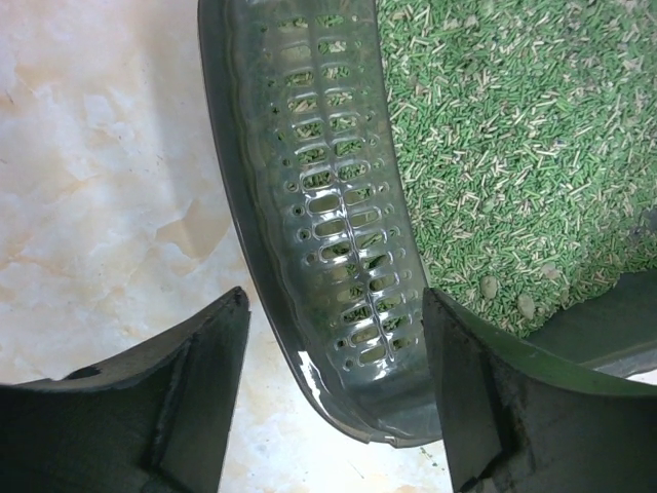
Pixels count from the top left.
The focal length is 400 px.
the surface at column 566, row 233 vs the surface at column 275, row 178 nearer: the surface at column 275, row 178
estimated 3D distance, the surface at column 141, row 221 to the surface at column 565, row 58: 0.24 metres
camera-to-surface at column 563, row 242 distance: 0.25 metres
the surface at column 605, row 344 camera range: 0.21 metres
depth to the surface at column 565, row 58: 0.21 metres
